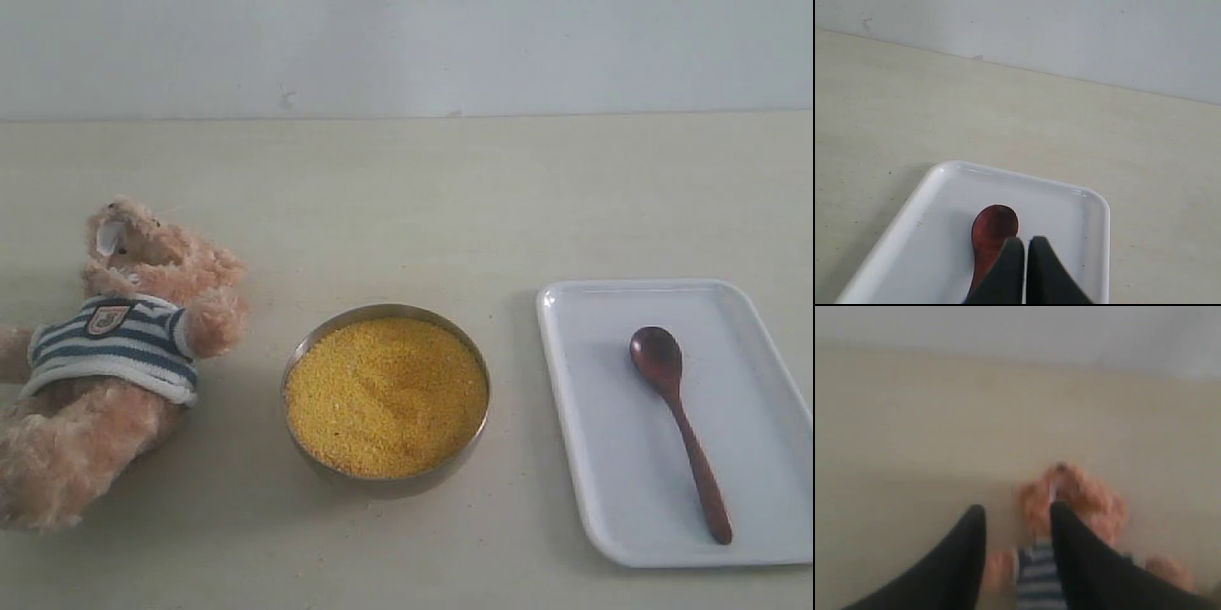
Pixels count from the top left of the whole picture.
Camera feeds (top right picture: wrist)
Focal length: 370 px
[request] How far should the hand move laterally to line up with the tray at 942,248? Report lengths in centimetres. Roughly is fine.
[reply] left: 8 cm
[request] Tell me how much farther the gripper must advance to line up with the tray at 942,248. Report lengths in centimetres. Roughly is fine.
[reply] 19 cm
